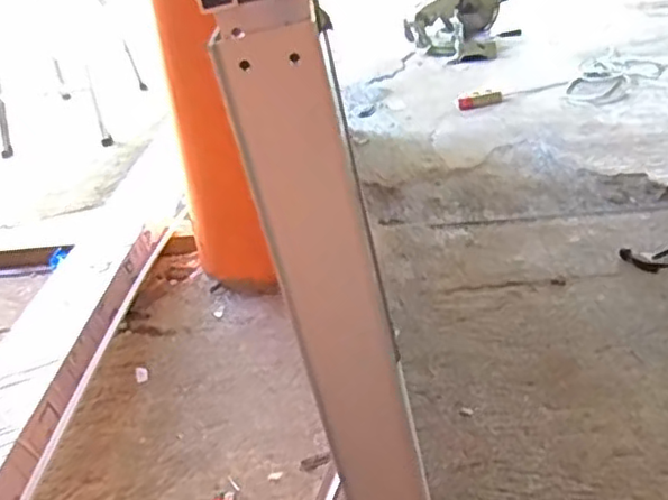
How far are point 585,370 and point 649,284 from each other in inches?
12.88

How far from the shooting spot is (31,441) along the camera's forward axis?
959 mm

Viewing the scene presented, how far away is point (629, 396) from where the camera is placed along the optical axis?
3.709 feet

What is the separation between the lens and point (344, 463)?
304 millimetres

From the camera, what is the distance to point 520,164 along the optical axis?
2.038 metres

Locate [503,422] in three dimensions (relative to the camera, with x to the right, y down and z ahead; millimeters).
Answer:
(263, 267, 1104)

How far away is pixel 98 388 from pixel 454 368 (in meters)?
0.628

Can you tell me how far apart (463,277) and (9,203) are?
169.6cm

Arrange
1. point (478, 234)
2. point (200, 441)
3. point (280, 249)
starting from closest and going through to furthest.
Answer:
point (280, 249) < point (200, 441) < point (478, 234)

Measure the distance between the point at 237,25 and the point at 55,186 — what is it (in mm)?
2617

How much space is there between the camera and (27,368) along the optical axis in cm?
107.8

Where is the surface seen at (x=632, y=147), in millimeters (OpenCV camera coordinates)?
(860, -296, 2047)

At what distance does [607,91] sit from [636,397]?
1702mm

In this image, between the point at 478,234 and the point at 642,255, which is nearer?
the point at 642,255

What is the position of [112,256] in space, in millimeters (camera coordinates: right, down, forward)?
(-432, 12, 1403)

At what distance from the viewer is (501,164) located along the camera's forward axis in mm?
2050

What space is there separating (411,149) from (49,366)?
1.363m

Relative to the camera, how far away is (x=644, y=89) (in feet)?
8.323

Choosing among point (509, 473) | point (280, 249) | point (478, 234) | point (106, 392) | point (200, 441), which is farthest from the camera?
point (478, 234)

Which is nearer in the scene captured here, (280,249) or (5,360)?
(280,249)

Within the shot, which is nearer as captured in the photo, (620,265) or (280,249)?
(280,249)

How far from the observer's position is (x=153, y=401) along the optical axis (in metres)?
1.224

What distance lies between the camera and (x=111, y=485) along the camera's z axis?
1.054 meters
